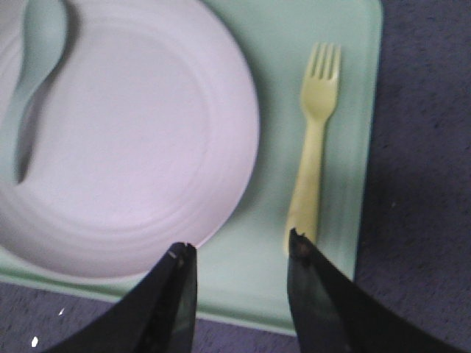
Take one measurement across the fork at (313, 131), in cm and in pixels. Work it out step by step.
True span ≈ 14.1 cm
Edge pixels: (301, 233), (325, 44)
Span in pixels = √((325 - 301)² + (233 - 44)²) = 191 px
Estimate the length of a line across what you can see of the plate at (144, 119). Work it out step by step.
True span ≈ 17.7 cm
Edge pixels: (33, 104), (245, 186)
Span in pixels = √((245 - 33)² + (186 - 104)²) = 227 px
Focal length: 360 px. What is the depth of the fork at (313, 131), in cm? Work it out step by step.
Distance from the camera = focal length · true span / span in pixels = 360 · 14.1 / 191 = 26.6 cm
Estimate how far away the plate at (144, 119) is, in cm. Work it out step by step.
Distance from the camera = focal length · true span / span in pixels = 360 · 17.7 / 227 = 28.1 cm
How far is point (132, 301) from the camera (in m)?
0.079
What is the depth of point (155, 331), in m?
0.070
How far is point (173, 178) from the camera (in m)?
0.274
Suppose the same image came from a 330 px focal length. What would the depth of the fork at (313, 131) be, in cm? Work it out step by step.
Distance from the camera = focal length · true span / span in pixels = 330 · 14.1 / 191 = 24.4 cm
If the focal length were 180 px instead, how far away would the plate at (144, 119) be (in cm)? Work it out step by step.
Distance from the camera = focal length · true span / span in pixels = 180 · 17.7 / 227 = 14.0 cm
